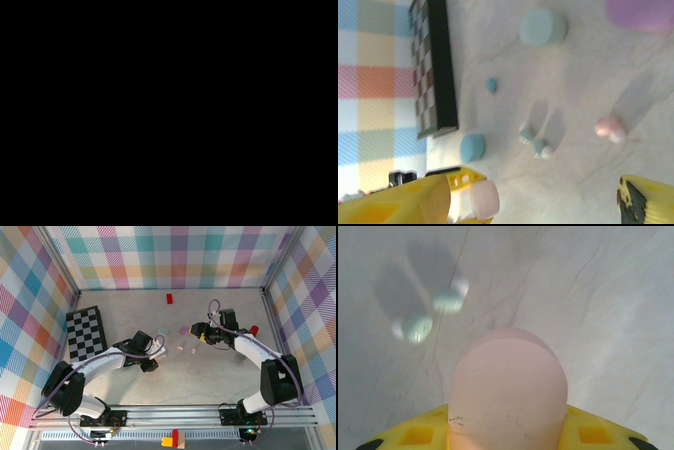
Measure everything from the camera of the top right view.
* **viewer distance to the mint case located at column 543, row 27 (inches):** 10.1
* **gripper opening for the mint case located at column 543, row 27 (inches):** 1.5
